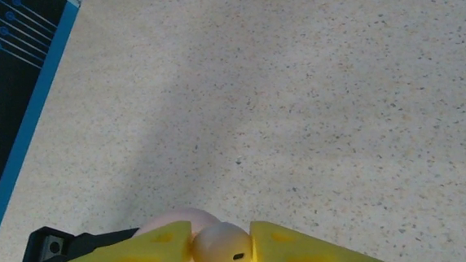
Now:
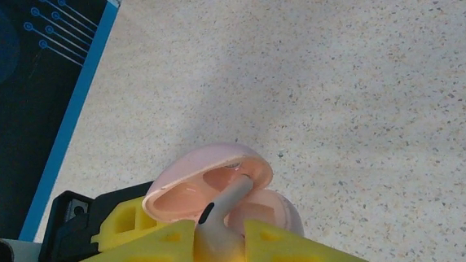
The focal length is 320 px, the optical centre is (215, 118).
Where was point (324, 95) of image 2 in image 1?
[280, 103]
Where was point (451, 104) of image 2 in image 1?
[393, 113]
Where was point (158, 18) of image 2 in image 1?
[119, 21]
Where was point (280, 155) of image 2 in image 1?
[238, 162]
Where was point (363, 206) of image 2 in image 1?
[314, 211]
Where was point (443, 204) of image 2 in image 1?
[385, 208]
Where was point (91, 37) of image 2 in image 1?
[50, 38]
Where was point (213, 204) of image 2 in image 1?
moved
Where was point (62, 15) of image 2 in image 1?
[17, 15]
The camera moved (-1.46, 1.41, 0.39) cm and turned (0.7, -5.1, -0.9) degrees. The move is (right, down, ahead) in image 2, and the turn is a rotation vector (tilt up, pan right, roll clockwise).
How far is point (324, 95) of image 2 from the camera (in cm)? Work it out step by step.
In image 1: (280, 103)
Lens distortion: small
Corrected for the turn = (280, 103) rotated by (-0.7, 5.1, 0.9) degrees = (310, 108)
Parallax in x = 310 - 324 = -14 px
Pixels from centre = 310 - 215 = 95 px
Depth = (focal length · move right - pixels from centre · move ahead) / parallax = (320 · (-1.46) - 95 · 0.39) / (-14) = (-467.2 - 37.05) / (-14) = -504.25 / (-14) = 36.0 cm
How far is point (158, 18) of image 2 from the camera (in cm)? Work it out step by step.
In image 1: (119, 21)
Lens distortion: small
Corrected for the turn = (119, 21) rotated by (-0.7, 5.1, 0.9) degrees = (151, 26)
Parallax in y = 26 - 18 = 8 px, too small to triangulate
Estimated depth ≈ 61.8 cm
